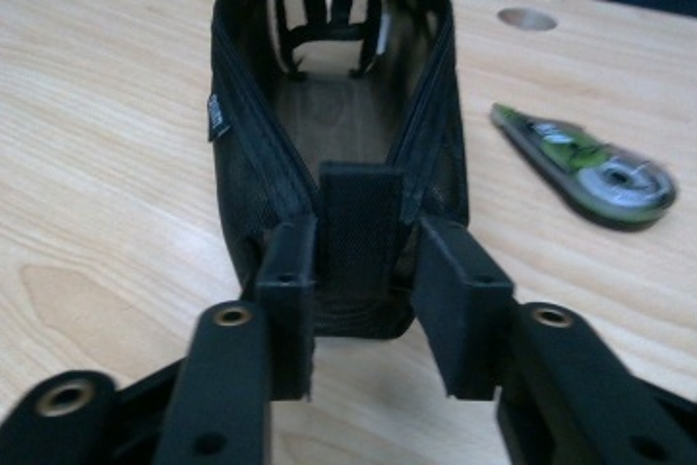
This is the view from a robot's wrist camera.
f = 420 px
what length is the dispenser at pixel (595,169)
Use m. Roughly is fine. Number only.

0.09

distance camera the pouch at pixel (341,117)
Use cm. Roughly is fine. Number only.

24

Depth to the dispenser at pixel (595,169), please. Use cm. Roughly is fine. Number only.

20

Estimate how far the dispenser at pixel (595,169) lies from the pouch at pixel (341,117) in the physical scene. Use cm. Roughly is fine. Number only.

13

